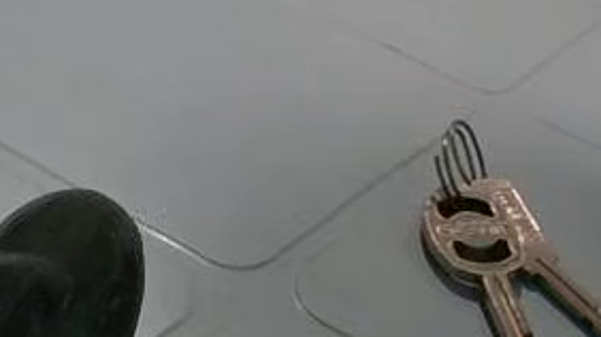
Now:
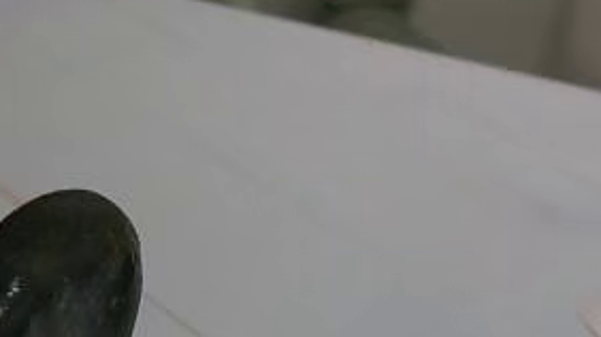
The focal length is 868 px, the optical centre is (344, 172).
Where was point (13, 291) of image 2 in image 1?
on the gripper
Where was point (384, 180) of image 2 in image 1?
out of view
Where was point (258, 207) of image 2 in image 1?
out of view
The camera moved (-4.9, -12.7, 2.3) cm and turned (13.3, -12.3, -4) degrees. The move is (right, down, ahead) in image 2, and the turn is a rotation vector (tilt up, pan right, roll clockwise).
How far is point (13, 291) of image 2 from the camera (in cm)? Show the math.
Same point in image 1: it moves with the camera, so can't triangulate
Estimated depth ≈ 7.2 cm
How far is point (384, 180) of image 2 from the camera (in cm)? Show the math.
Same point in image 1: out of view, so can't triangulate
Estimated depth ≈ 49.2 cm
